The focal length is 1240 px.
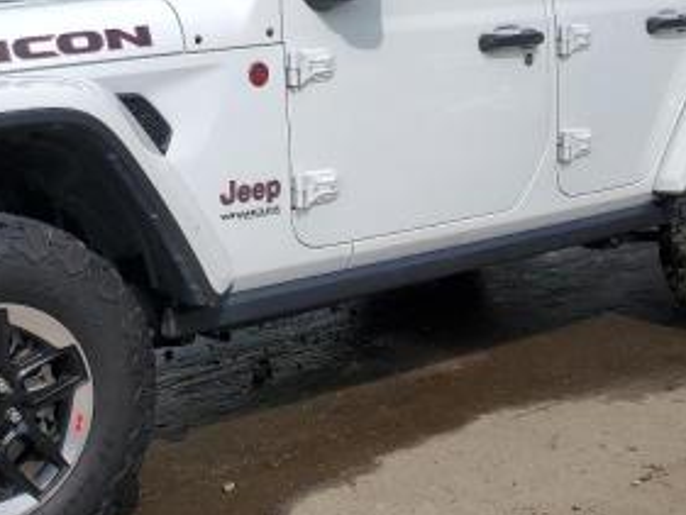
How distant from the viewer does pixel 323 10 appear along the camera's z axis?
346cm

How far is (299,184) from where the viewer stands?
3.48 metres

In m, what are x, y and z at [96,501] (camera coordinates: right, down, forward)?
(-0.62, 0.61, 3.11)

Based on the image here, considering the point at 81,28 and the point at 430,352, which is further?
the point at 430,352

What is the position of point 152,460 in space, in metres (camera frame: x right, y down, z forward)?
(-0.61, 0.65, 3.97)

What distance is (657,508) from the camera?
3617 millimetres

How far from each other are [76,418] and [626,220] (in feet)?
7.54

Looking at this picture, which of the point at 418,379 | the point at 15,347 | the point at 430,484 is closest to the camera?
the point at 15,347

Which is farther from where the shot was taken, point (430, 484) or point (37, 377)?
point (430, 484)

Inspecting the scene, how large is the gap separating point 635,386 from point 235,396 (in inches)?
56.1

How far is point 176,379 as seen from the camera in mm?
4755

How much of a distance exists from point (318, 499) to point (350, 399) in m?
0.88

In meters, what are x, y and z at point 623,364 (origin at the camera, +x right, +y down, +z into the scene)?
(1.04, 0.40, 4.87)

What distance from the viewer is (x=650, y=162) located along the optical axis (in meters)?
4.61

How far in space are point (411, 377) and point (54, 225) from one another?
1.82 meters

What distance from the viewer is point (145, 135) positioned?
3098 mm

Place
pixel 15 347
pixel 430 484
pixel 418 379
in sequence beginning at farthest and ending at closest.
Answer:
pixel 418 379 → pixel 430 484 → pixel 15 347

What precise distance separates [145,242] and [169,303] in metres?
0.27

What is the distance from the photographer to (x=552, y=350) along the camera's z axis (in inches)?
199

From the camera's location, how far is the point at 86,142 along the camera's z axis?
297 cm

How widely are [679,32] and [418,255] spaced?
1432mm

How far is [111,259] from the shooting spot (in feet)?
11.1

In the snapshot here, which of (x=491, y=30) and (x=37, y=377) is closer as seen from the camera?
(x=37, y=377)
